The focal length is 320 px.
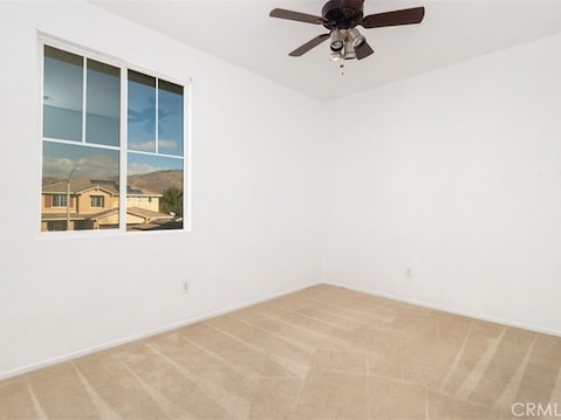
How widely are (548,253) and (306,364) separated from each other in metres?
2.55

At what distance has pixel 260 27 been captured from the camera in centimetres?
293

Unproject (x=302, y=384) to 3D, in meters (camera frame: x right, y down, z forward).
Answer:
(0.15, 1.19, 2.17)

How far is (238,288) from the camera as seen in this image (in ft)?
12.3

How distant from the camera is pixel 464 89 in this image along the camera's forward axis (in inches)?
138

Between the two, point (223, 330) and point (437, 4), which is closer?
point (437, 4)

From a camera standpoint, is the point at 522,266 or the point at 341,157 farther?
the point at 341,157

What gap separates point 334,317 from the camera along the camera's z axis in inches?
134

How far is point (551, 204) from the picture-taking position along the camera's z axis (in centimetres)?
297

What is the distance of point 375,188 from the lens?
4.31 m

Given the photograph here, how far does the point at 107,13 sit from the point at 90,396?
2.92 metres

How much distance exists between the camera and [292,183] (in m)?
4.47

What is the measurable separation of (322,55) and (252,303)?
2.94m

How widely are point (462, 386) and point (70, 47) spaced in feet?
12.7

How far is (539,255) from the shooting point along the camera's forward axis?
3.03 meters

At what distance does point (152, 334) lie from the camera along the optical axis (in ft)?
9.79

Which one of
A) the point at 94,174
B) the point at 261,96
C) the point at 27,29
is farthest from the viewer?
the point at 261,96

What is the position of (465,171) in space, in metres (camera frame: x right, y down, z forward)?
(2.06, -0.43, 3.51)

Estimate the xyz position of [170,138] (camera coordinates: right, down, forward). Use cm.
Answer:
(-112, -73, 329)

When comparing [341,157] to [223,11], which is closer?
[223,11]

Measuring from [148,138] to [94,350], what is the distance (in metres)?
1.93

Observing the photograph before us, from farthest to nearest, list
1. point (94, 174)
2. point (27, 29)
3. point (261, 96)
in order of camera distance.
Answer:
point (261, 96)
point (94, 174)
point (27, 29)

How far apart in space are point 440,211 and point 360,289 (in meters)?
1.53
